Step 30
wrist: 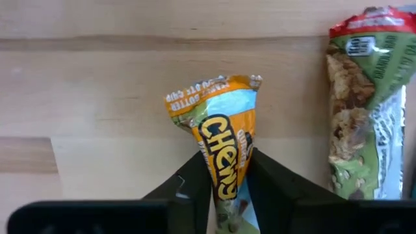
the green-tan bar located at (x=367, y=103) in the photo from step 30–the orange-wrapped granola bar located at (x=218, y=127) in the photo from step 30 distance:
67 mm
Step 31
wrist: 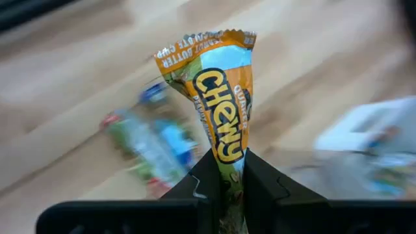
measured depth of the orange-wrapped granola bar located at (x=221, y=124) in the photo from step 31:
75 mm
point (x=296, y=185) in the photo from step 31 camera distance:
66 mm
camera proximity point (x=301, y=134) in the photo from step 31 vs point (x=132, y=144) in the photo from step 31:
Point (x=132, y=144) in the photo from step 31
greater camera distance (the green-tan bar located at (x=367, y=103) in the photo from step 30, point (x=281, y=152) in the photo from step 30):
Point (x=281, y=152) in the photo from step 30
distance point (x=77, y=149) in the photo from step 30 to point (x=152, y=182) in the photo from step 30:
44 mm
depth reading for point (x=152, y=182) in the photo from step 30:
118 mm
